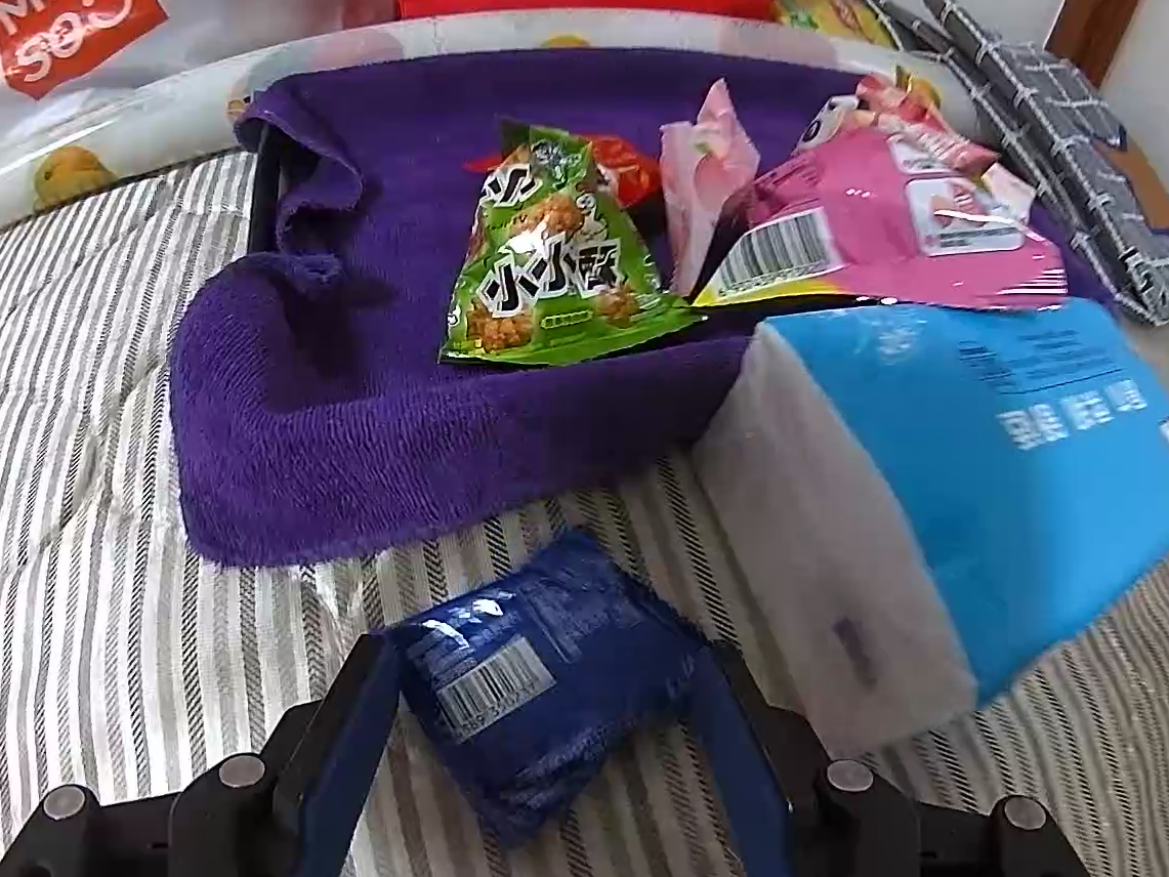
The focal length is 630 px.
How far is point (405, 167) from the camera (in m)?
0.229
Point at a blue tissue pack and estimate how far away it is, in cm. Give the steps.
Location: (530, 673)
Edge pixels: (494, 581), (609, 755)
Size in the image = √((609 − 494)² + (755 − 581)²) = 209 px
True size ≈ 4.3 cm
Depth = focal length × true size ÷ size in the image = 630 × 4.3 ÷ 209 = 13.0 cm
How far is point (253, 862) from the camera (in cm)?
6.1
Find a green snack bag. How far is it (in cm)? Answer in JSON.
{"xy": [558, 281], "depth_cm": 15.7}
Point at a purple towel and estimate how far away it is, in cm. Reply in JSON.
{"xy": [325, 433], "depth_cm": 12.2}
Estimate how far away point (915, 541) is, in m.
0.091
